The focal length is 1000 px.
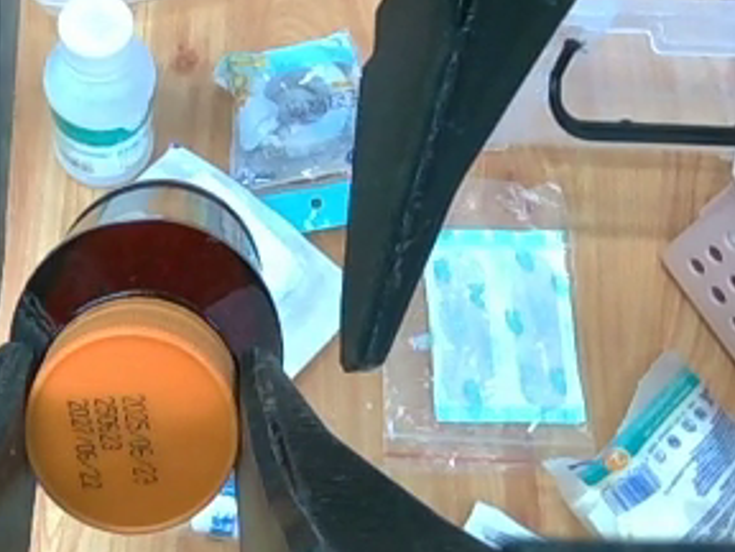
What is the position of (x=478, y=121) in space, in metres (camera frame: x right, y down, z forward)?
(0.017, -0.025, 0.165)

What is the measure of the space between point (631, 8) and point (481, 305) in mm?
142

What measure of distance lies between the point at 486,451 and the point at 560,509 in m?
0.037

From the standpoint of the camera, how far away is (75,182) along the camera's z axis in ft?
1.442

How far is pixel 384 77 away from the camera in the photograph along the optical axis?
0.189 metres

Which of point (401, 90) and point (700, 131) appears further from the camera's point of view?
point (700, 131)

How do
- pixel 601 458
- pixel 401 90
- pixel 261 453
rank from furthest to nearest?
pixel 601 458, pixel 401 90, pixel 261 453

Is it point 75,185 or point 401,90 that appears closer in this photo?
point 401,90

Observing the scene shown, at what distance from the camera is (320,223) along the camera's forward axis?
0.450 meters

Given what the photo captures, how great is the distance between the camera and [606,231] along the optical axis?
1.593 ft

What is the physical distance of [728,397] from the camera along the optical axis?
1.536 ft

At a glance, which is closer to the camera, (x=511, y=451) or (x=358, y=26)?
(x=511, y=451)

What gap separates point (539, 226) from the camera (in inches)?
18.75

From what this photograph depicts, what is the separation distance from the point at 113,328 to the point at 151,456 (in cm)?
1.7

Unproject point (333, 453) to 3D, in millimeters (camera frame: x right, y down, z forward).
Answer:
(-4, 18, 104)

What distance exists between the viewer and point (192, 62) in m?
0.473

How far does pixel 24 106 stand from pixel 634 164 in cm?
29.1

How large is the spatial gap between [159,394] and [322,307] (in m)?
0.314

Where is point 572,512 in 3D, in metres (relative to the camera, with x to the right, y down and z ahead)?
(0.082, 0.097, 0.434)

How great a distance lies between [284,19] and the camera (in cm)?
49.1

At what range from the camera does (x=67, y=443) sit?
0.123m

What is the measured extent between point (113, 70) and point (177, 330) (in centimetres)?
26.6

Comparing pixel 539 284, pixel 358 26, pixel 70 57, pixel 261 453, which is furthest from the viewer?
pixel 358 26
